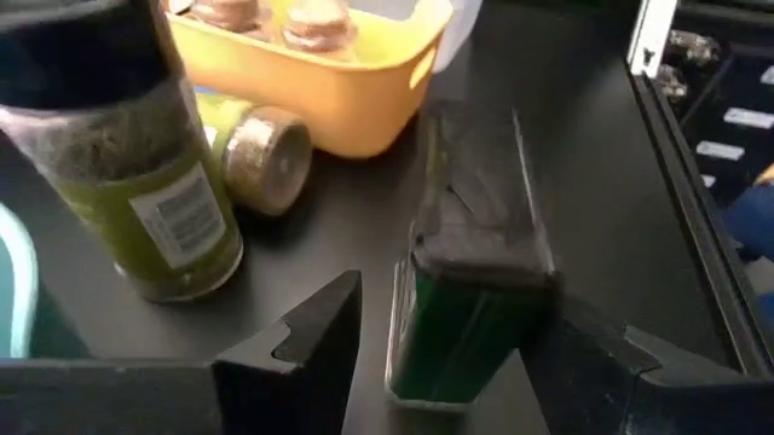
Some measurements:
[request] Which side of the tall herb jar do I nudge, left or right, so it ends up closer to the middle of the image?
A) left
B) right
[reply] A
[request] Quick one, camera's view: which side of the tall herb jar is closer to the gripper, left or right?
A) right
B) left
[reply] A
